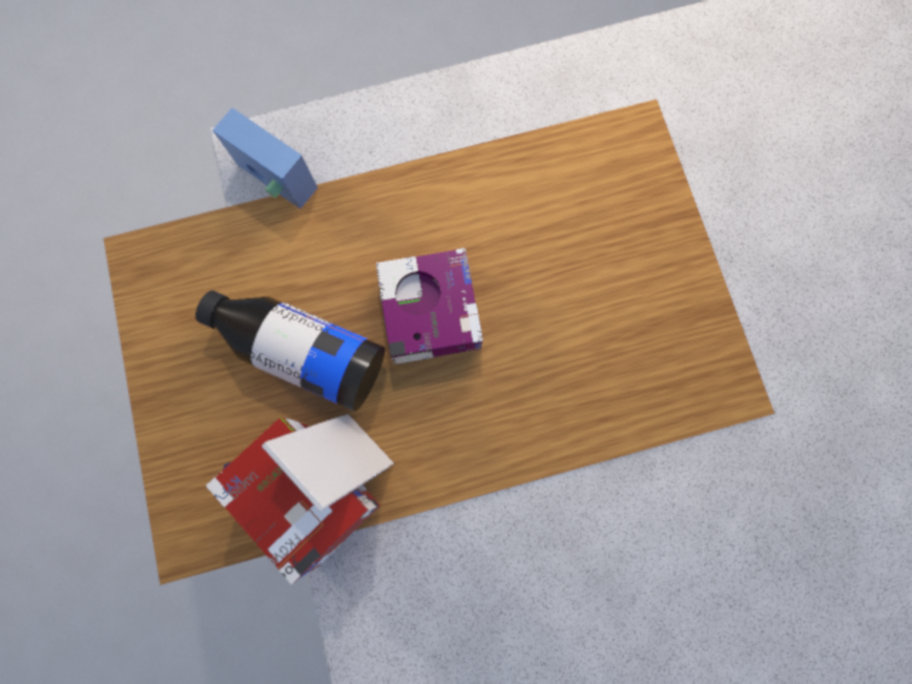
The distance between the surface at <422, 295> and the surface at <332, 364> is 0.099 meters.
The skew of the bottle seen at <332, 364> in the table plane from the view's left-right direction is 24 deg.
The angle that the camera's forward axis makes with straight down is 12 deg.
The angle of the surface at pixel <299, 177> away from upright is 0 deg.
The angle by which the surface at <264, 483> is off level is 0 deg.
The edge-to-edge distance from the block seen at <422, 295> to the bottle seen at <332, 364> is 0.004 meters.
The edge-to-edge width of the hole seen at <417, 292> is 0.038 meters.
